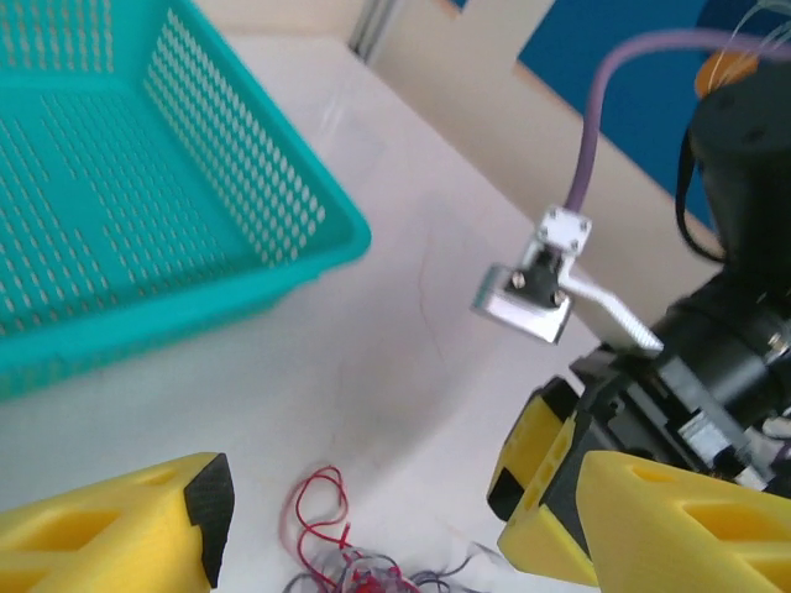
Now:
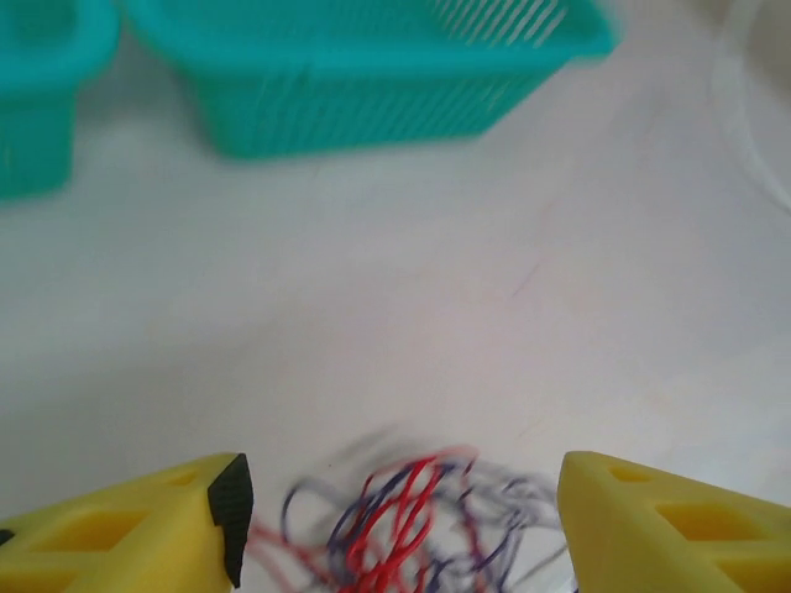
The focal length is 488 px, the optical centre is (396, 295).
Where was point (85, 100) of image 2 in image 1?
out of view
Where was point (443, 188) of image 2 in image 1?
[237, 373]
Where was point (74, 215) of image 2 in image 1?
out of view
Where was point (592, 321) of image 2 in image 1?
[390, 474]
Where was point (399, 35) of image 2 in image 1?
[181, 216]
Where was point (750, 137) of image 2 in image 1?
[504, 257]
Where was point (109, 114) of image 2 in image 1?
out of view
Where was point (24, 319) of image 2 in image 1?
out of view
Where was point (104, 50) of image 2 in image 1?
out of view
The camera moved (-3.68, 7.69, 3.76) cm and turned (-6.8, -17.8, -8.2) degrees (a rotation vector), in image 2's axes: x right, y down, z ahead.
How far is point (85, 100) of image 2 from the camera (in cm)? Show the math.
Same point in image 1: out of view, so can't triangulate
Estimated depth ≈ 27.9 cm
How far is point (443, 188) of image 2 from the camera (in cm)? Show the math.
Same point in image 1: (237, 373)
Lens distortion: small
Without the rotation = (237, 373) rotated by (6.8, 17.8, 8.2) degrees = (390, 300)
Shift in y = 300 - 188 = 112 px
Pixels from centre = 300 - 295 = 5 px
Depth = (focal length · move down - pixels from centre · move ahead) / shift = (488 · 7.69 - 5 · 3.76) / 112 = (3752.72 - 18.8) / 112 = 3733.92 / 112 = 33.3 cm
